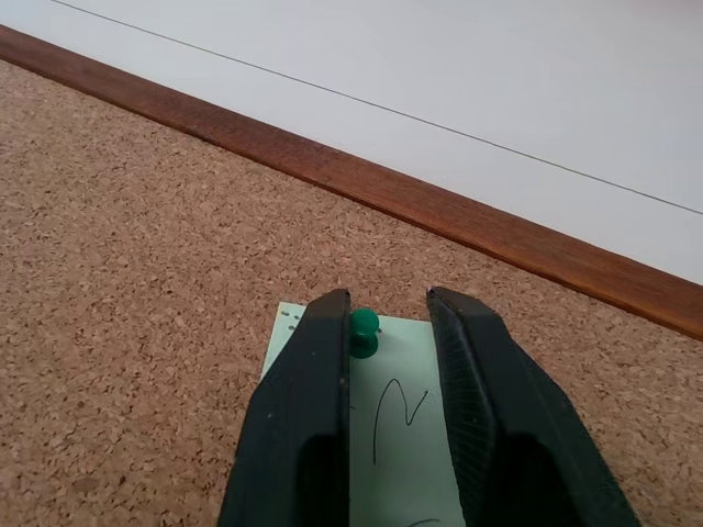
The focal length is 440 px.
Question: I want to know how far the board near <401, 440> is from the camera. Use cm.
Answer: 8.9 centimeters

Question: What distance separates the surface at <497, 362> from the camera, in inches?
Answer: 2.6 inches

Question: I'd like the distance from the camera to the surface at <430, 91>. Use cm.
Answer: 20.6 centimeters

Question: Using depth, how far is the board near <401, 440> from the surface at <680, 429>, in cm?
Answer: 6.4 centimeters

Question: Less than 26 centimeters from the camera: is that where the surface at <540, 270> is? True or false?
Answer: true

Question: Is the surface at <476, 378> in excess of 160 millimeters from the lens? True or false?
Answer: false

